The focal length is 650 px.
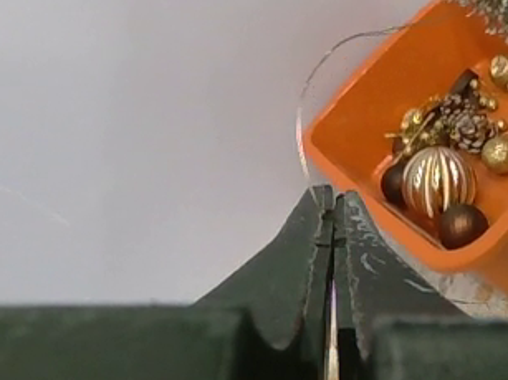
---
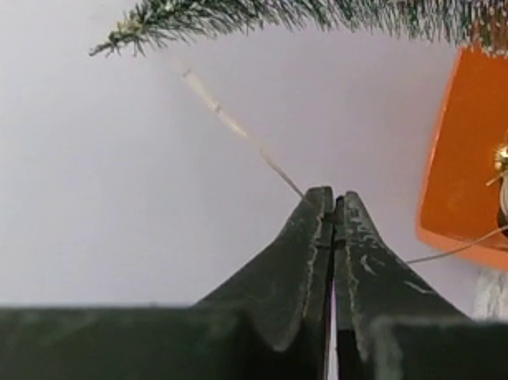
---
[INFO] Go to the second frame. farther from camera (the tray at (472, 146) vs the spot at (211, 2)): tray at (472, 146)
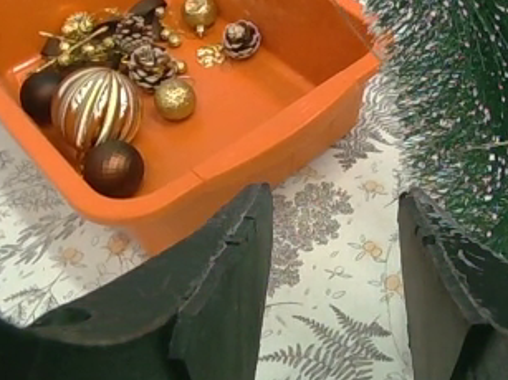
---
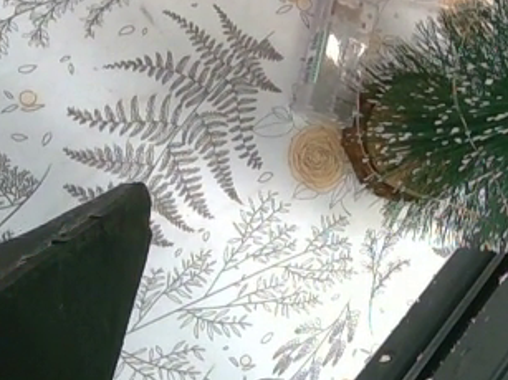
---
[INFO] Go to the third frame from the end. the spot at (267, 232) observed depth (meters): 0.797
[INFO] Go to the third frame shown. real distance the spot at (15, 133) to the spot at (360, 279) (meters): 0.273
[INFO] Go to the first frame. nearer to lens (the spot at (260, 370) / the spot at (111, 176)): spot at (260, 370)
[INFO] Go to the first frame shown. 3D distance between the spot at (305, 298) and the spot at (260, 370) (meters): 0.038
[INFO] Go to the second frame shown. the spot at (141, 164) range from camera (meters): 0.792
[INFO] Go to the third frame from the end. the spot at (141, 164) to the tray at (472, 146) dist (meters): 0.400
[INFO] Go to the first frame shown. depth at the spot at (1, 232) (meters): 0.741
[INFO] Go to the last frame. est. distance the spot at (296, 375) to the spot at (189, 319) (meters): 0.073
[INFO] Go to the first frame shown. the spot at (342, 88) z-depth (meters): 0.793
